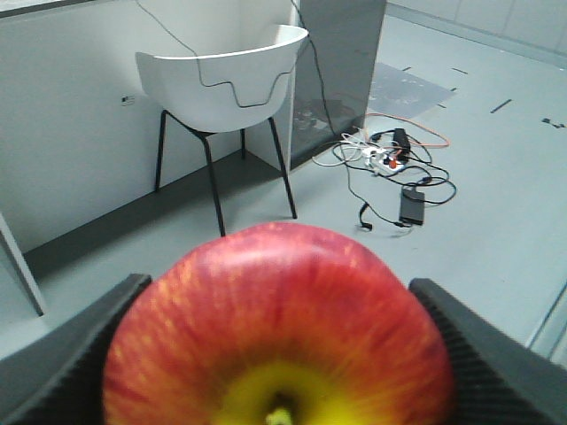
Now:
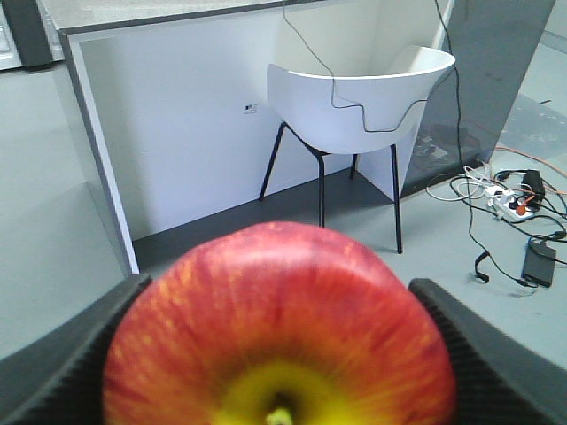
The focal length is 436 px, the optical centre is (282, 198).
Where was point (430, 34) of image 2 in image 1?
[286, 13]
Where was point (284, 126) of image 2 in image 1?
[165, 113]
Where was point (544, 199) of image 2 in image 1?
[410, 152]
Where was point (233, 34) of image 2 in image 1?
[93, 26]
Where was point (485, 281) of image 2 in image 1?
[370, 228]
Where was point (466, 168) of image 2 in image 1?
[344, 135]
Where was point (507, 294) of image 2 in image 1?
[388, 236]
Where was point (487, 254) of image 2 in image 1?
[367, 206]
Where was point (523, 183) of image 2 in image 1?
[392, 141]
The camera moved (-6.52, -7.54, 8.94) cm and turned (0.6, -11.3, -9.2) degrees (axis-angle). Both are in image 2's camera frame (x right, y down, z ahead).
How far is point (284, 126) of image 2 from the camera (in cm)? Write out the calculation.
Same point in image 1: (165, 113)
Lens distortion: small
With the camera's turn undone = (165, 113) rotated by (-0.6, 11.3, 9.2) degrees = (268, 110)
Disparity in x = 268 - 284 = -16 px
Pixels from centre = 268 - 282 = -14 px
Depth = (focal length * move right - pixels from centre * move ahead) / disparity = (436 * (-6.52) - (-14) * 8.94) / (-16) = (-2842.72 - (-125.16)) / (-16) = -2717.56 / (-16) = 169.8 cm
